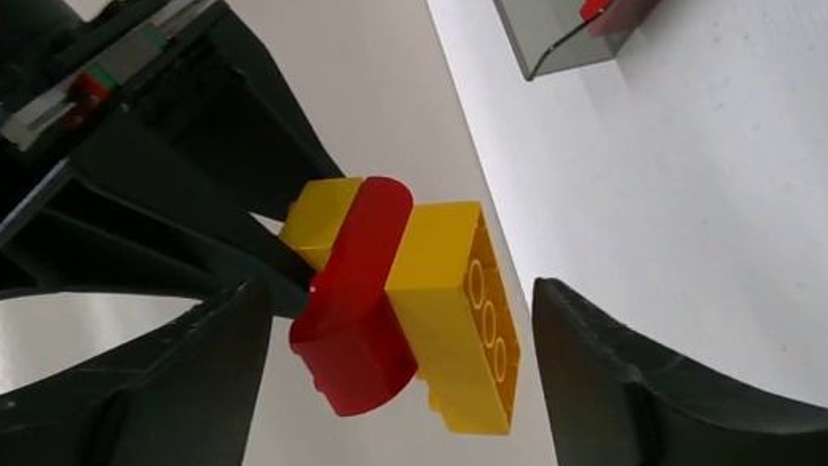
camera depth of the yellow brick at pixel x=445, y=291:
14.7 centimeters
the yellow brick at pixel x=445, y=291 major axis length:
6.8 centimeters
